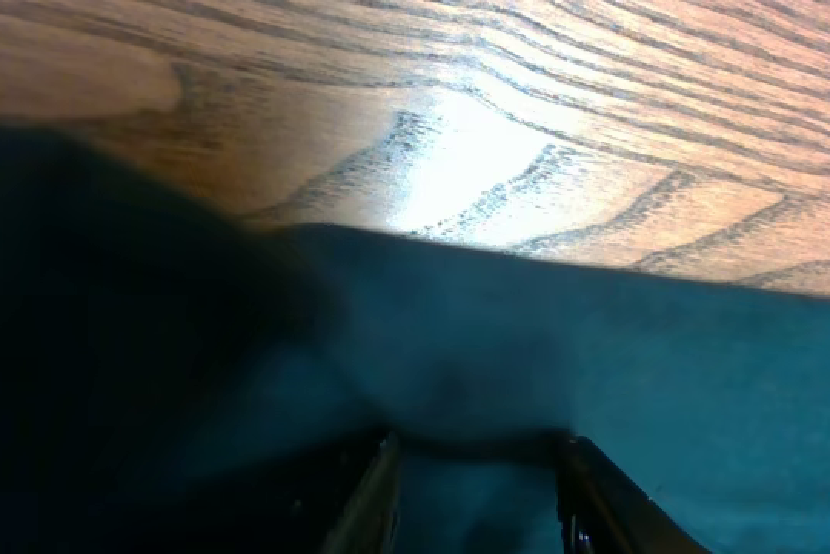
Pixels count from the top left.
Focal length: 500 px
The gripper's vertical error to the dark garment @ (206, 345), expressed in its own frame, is 0.021 m up.
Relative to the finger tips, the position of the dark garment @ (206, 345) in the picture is higher.
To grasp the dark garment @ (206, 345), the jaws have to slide left.
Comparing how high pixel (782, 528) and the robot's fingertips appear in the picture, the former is lower.
